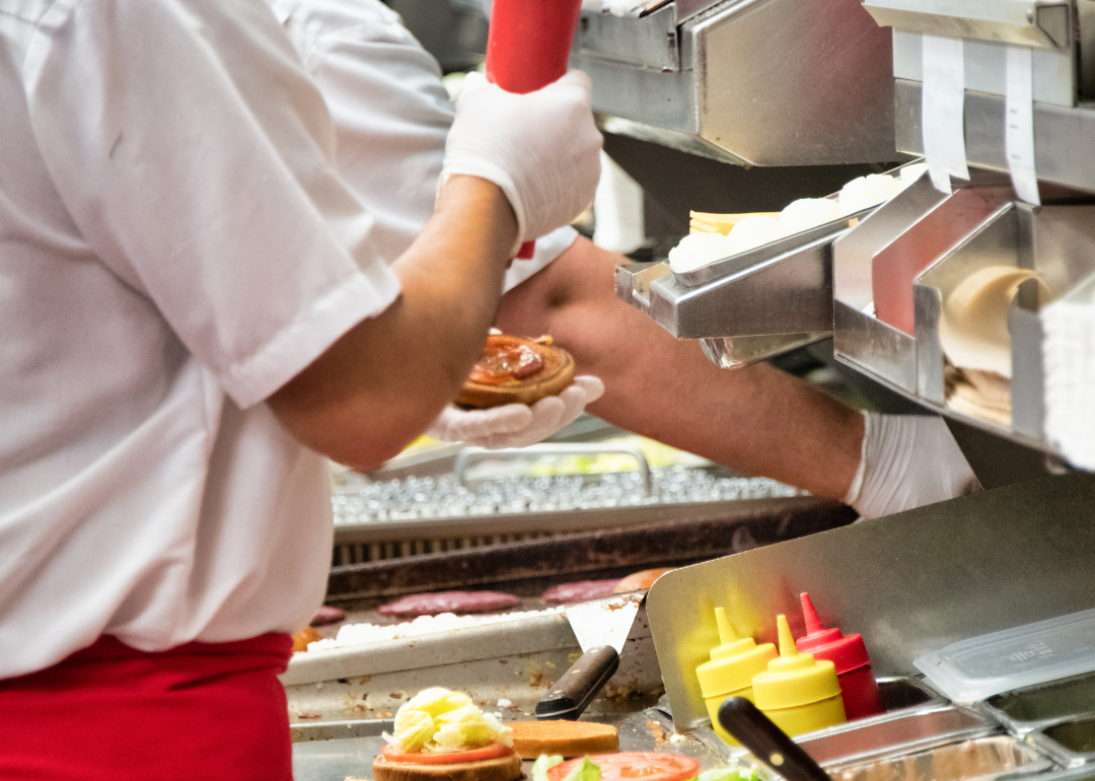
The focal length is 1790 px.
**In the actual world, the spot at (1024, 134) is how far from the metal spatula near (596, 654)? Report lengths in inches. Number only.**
24.2

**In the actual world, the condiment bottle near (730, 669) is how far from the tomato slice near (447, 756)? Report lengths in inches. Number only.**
8.3

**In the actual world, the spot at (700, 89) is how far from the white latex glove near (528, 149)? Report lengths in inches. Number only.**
10.6

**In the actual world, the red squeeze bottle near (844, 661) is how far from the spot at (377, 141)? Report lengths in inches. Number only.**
28.0

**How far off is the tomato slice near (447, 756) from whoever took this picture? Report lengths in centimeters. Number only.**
127.7

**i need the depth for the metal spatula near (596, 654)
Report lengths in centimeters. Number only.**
141.1

